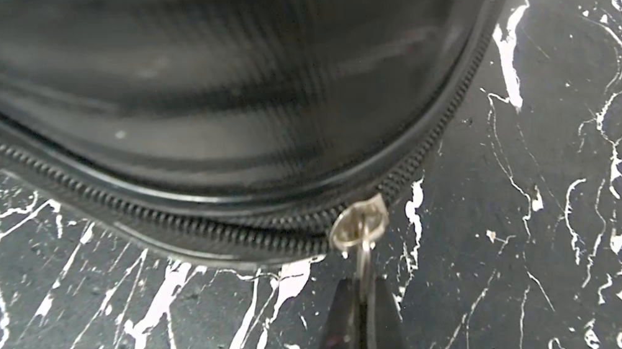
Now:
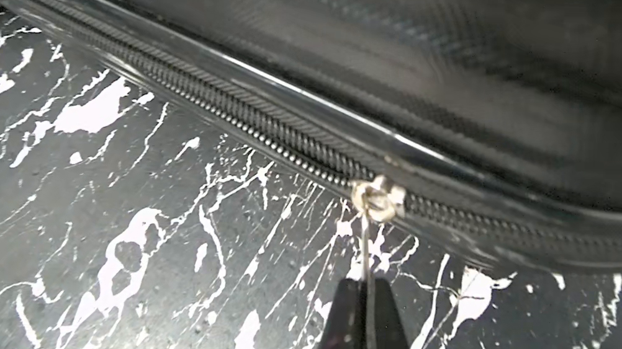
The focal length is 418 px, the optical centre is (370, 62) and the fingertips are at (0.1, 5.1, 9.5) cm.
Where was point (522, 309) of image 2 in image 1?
[338, 275]
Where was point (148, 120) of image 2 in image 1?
out of view
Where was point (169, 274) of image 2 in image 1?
out of view
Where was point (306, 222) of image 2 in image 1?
[112, 242]
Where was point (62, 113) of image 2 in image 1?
out of view
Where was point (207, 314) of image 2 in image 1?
out of view
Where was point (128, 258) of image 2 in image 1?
out of view
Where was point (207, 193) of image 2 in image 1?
out of view
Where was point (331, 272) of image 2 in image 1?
[142, 288]
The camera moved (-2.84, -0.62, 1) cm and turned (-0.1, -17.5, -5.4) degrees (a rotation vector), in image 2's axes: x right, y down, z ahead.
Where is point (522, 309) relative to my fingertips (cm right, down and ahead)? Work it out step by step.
In image 1: (338, 275)
Lens distortion: small
With the camera's turn undone = (338, 275) rotated by (0.1, 17.5, 5.4) degrees = (447, 280)
Shift in x = 447 - 522 = -75 px
Pixels from centre = 447 - 370 = 77 px
Depth = (focal length * move right - pixels from centre * move ahead) / shift = (418 * (-2.84) - 77 * 1) / (-75) = (-1187.12 - 77) / (-75) = -1264.12 / (-75) = 16.9 cm
Right of the camera ≈ 6.2 cm
Down from the camera ≈ 9.3 cm
From the fingertips = (right, down, depth) - fingertips = (6.2, 9.3, 16.9) - (0.1, 5.1, 9.5) = (6.1, 4.2, 7.4) cm
Between the fingers? no
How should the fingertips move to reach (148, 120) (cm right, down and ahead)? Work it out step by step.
In image 1: out of view, so can't triangulate
Estimated depth ≈ 22.8 cm
Right of the camera ≈ -12.1 cm
Down from the camera ≈ 2.9 cm
From the fingertips = (right, down, depth) - fingertips = (-12.1, 2.9, 22.8) - (0.1, 5.1, 9.5) = (-12.2, -2.2, 13.3) cm
Between the fingers? no
